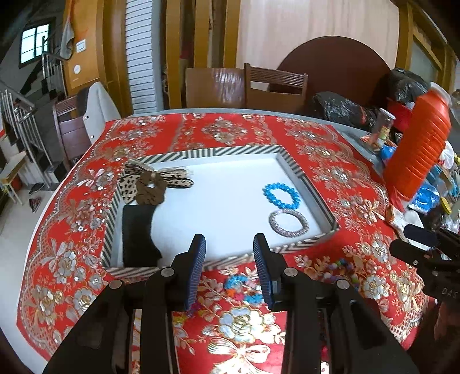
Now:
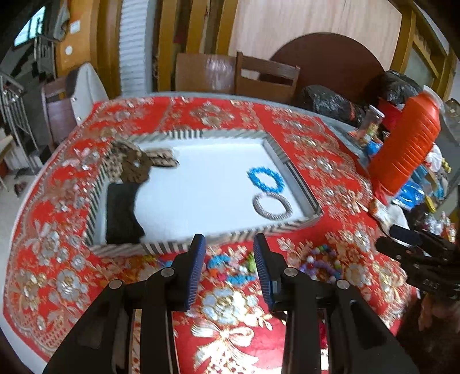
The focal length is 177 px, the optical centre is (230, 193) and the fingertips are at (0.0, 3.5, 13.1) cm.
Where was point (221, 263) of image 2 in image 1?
[238, 283]
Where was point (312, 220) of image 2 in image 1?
[328, 234]
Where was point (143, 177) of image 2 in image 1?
[158, 198]
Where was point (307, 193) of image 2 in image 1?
[323, 206]
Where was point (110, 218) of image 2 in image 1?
[126, 241]
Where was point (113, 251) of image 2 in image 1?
[131, 272]
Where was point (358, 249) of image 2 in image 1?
[376, 260]
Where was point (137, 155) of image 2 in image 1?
[151, 176]
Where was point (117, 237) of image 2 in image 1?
[134, 260]
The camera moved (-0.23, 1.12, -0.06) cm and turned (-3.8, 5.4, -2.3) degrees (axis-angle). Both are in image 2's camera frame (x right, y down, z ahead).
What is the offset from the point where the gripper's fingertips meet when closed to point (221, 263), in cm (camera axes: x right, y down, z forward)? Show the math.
Same point in image 1: (238, 283)
Lens distortion: small
With the camera's turn undone = (238, 283) rotated by (3.8, -5.4, 2.3) degrees = (218, 269)
Shift in y = 269 - 263 = 6 px, too small to triangulate
Depth ≈ 20.8 cm
Right of the camera ≈ -1.1 cm
Down from the camera ≈ 8.8 cm
Offset = (right, down, depth) - fingertips = (-1.1, 8.8, 20.8) - (0.0, 3.5, 13.1) = (-1.1, 5.3, 7.7) cm
Between the fingers? no
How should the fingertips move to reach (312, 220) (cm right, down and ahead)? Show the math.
Same point in image 1: (328, 234)
Lens distortion: too large to triangulate
Depth ≈ 24.0 cm
Right of the camera ≈ 12.1 cm
Down from the camera ≈ 4.0 cm
Offset = (right, down, depth) - fingertips = (12.1, 4.0, 24.0) - (0.0, 3.5, 13.1) = (12.1, 0.5, 10.9) cm
Between the fingers? no
